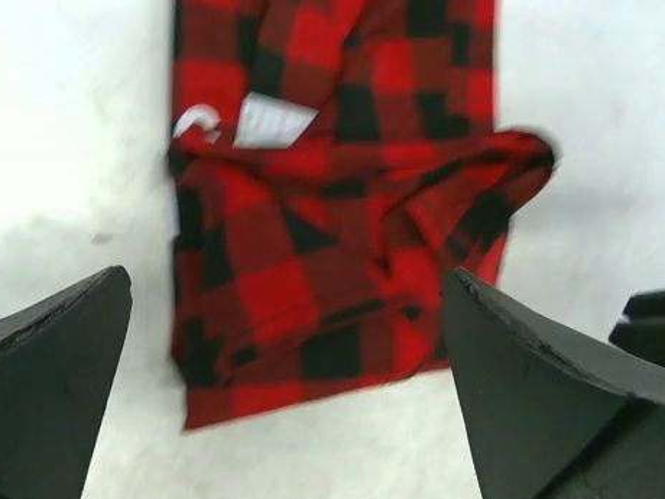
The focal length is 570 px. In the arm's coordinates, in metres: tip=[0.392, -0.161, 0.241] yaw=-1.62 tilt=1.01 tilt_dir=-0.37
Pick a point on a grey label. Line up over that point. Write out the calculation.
Grey label: pixel (275, 122)
Spot straight below the gripper: (136, 256)
Gap right in the picture ≈ 0.084 m
Gap up in the picture ≈ 0.088 m
Picture right, in the arm's axes = (cos(yaw), sin(yaw)) = (cos(-1.62), sin(-1.62)) = (-0.049, -0.999)
Picture up, in the arm's axes = (-sin(yaw), cos(yaw)) = (0.999, -0.049)
Move = gap right * picture right + gap up * picture up = 0.084 * (-0.049, -0.999) + 0.088 * (0.999, -0.049) = (0.084, -0.088) m
Target = tip + move = (0.392, -0.161) + (0.084, -0.088) = (0.476, -0.249) m
Distance to move = sqrt(0.084^2 + (-0.088)^2) = 0.122 m
Lined up before moving (within 0.02 m)? 0.122 >= 0.02, so no
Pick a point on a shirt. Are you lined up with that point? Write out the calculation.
Shirt: pixel (340, 135)
Spot straight below the gripper: (136, 256)
Gap right in the picture ≈ 0.122 m
Gap up in the picture ≈ 0.080 m
Picture right, in the arm's axes = (cos(yaw), sin(yaw)) = (cos(-1.62), sin(-1.62)) = (-0.049, -0.999)
Picture up, in the arm's axes = (-sin(yaw), cos(yaw)) = (0.999, -0.049)
Move = gap right * picture right + gap up * picture up = 0.122 * (-0.049, -0.999) + 0.080 * (0.999, -0.049) = (0.074, -0.126) m
Target = tip + move = (0.392, -0.161) + (0.074, -0.126) = (0.466, -0.287) m
Distance to move = sqrt(0.074^2 + (-0.126)^2) = 0.146 m
Lined up (within 0.02 m)? 0.146 >= 0.02, so no
